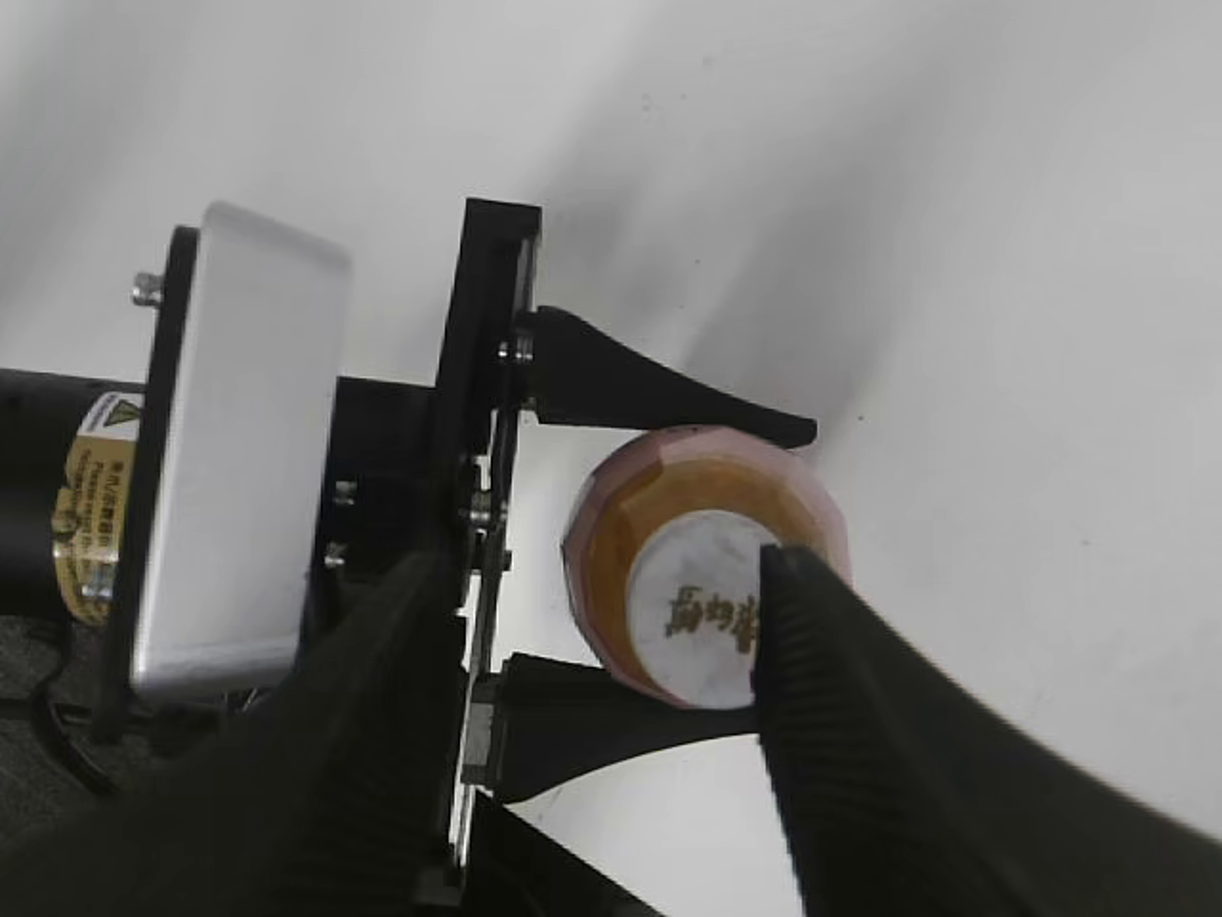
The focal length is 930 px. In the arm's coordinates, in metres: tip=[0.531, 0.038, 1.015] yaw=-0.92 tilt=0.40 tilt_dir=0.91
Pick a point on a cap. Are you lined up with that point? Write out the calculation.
Cap: at (711, 616)
Where the gripper would land: (619, 580)
Offset right in the picture ≈ 0.014 m
Offset up in the picture ≈ -0.005 m
Picture right, in the arm's axes = (cos(yaw), sin(yaw)) = (cos(-0.92), sin(-0.92)) = (0.606, -0.796)
Picture up, in the arm's axes = (-sin(yaw), cos(yaw)) = (0.796, 0.606)
Move = offset right * picture right + offset up * picture up = 0.014 * (0.606, -0.796) + (-0.005) * (0.796, 0.606) = (0.005, -0.014) m
Target = tip + move = (0.531, 0.038) + (0.005, -0.014) = (0.536, 0.024) m
Distance to move = sqrt(0.005^2 + (-0.014)^2) = 0.015 m
Lined up (within 0.02 m)? 0.015 < 0.02, so yes
